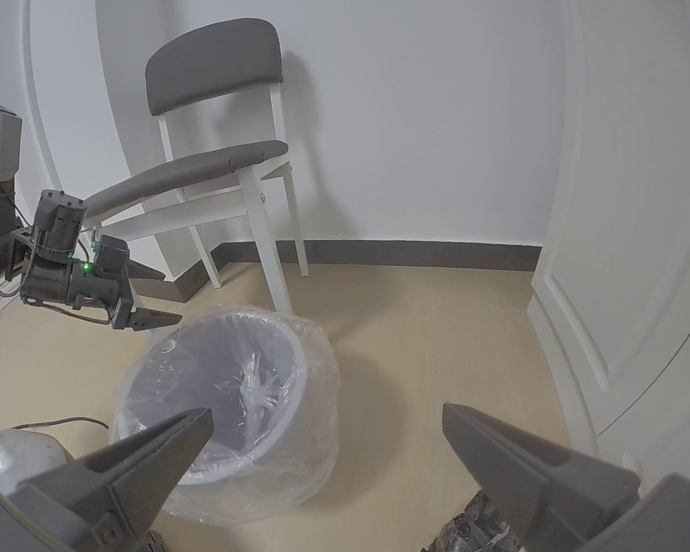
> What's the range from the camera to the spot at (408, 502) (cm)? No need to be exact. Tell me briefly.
I'd estimate 29 cm.
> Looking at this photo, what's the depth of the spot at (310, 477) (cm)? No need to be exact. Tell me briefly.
Maybe 22 cm.
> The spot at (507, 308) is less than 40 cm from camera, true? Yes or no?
No.
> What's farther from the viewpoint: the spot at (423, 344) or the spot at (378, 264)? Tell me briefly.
The spot at (378, 264), I'd say.
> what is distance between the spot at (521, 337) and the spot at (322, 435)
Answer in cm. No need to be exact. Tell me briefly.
Around 54 cm.
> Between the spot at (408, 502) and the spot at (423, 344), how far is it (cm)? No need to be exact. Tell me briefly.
The distance is about 33 cm.
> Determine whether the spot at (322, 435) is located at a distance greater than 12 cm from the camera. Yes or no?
Yes.
